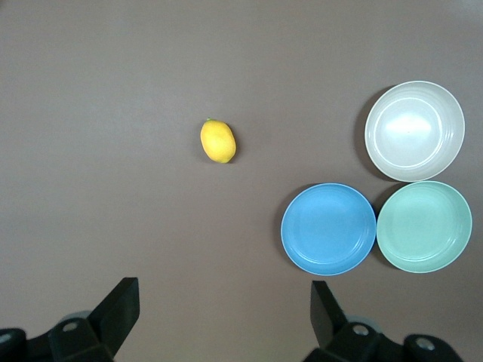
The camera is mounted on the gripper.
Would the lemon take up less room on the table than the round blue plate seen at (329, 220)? yes
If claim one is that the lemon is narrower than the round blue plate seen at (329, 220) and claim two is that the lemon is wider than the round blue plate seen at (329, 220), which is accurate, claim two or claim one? claim one
